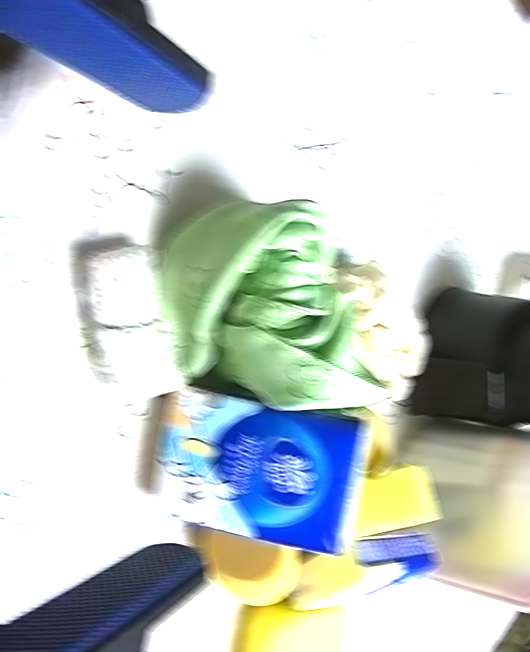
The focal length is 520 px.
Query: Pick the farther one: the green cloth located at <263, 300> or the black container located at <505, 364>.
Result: the black container
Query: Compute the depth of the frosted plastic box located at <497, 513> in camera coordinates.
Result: 0.254 meters
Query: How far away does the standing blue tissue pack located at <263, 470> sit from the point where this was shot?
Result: 0.184 meters
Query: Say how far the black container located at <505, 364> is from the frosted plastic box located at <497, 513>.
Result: 0.084 meters
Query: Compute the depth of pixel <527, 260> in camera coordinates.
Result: 0.405 meters
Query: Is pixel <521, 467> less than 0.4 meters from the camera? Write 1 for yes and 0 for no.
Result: 1
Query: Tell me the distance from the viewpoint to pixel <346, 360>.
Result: 0.173 meters
